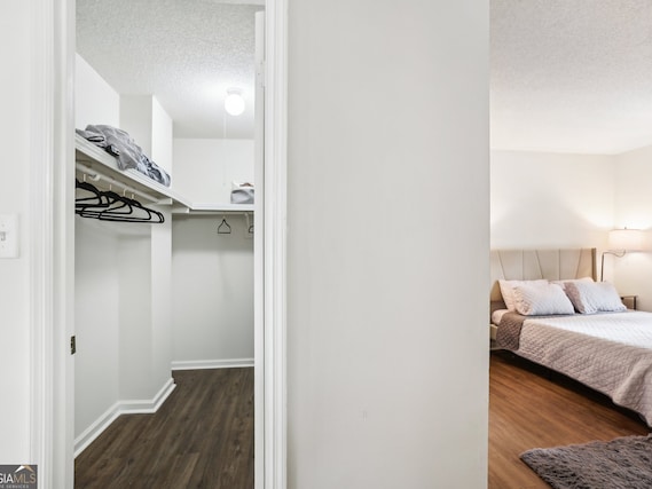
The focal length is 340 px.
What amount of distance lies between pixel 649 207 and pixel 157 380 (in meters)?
5.84

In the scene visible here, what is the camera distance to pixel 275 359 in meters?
1.06

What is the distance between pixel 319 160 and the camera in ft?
3.67

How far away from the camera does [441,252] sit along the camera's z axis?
1180 millimetres

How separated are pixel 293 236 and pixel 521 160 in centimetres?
451

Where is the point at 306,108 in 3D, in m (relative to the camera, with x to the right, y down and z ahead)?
(-0.06, -0.44, 1.11)

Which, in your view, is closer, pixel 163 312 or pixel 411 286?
pixel 411 286

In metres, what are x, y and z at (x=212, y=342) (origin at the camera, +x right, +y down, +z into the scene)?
(-1.25, 1.09, 3.79)

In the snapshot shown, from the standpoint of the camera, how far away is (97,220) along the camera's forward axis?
2.32 meters

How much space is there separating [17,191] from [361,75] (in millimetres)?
1110

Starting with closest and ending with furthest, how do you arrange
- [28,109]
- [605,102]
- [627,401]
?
[28,109] < [627,401] < [605,102]

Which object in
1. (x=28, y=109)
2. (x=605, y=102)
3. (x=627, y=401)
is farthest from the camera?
(x=605, y=102)

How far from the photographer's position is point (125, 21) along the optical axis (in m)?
1.89

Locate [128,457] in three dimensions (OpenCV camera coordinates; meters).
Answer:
(-1.18, 1.28, 2.07)

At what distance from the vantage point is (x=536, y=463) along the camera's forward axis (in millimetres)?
2002

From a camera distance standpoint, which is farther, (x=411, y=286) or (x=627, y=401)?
(x=627, y=401)

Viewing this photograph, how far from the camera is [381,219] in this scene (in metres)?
1.15

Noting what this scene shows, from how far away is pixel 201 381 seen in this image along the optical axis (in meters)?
3.33

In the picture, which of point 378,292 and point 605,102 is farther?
point 605,102

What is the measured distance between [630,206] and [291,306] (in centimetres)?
541

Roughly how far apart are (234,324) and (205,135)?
2.15 metres

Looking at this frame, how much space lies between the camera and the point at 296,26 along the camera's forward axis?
110 centimetres

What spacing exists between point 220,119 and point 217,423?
2.70 meters
